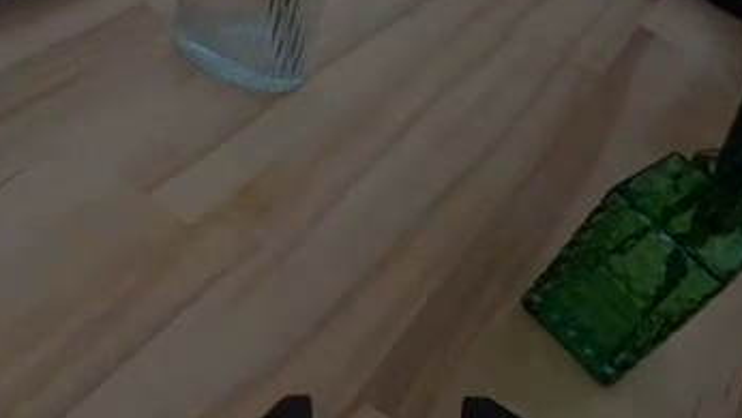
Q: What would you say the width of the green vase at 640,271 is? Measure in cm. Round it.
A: 5
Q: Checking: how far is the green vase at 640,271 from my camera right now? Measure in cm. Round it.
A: 26
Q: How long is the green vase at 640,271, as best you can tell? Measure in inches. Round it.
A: 3
